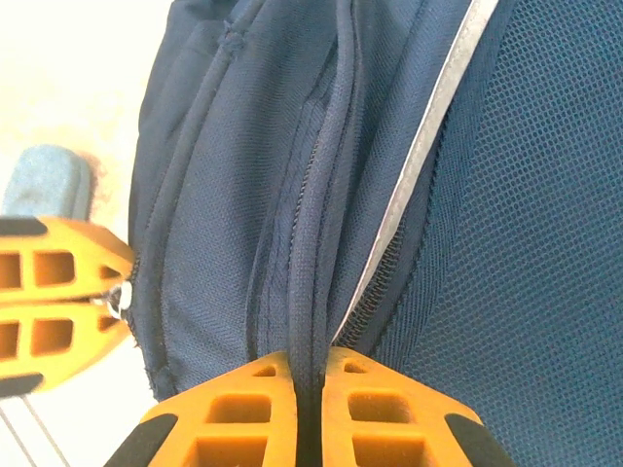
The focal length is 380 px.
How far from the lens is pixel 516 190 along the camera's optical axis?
0.10 m

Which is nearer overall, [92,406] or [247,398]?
[247,398]

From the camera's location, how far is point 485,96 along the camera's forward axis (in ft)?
0.35

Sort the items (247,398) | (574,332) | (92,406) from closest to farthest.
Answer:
(247,398)
(574,332)
(92,406)

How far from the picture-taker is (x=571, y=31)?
0.349ft

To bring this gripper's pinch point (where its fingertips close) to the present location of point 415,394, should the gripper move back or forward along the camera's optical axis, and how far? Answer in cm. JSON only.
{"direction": "back", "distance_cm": 2.4}

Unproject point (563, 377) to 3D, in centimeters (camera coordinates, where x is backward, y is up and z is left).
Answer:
(-10.1, -3.9, -6.8)

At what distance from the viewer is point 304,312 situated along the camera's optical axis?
0.07 m

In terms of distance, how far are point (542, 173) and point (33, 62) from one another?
427 mm

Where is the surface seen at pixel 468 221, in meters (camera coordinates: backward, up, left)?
(-0.106, 0.003, -0.044)

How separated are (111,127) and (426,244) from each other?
0.994ft

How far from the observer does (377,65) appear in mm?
101

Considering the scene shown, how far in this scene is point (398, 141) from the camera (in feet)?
0.31

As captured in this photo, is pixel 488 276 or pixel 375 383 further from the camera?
pixel 488 276

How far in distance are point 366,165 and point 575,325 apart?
2.81 inches

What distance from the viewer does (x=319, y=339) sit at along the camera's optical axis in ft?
0.25

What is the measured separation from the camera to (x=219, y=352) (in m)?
0.11

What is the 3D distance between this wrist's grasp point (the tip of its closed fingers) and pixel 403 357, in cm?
2.7

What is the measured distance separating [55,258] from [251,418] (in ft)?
0.28

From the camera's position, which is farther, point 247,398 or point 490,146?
point 490,146

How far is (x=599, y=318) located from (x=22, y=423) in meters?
0.42

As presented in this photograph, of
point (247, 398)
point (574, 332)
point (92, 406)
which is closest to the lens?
point (247, 398)

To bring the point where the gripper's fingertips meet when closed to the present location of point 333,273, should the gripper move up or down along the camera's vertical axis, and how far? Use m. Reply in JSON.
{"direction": "up", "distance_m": 0.024}

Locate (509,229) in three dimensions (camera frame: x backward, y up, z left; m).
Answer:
(-0.105, 0.001, -0.055)

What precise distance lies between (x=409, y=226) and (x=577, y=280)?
0.159 ft

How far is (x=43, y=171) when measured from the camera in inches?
11.55

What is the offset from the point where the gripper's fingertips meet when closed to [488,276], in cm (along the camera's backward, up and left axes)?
(-1.1, 2.1, -4.8)
